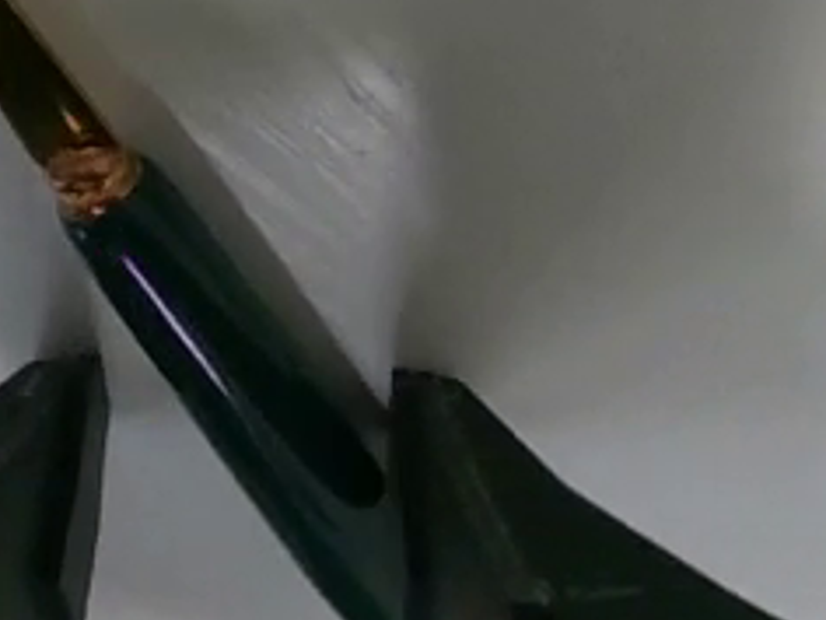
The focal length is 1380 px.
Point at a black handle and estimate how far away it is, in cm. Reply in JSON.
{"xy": [302, 457], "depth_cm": 14.6}
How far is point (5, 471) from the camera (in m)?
0.11
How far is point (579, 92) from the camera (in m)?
0.12
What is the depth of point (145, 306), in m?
0.13
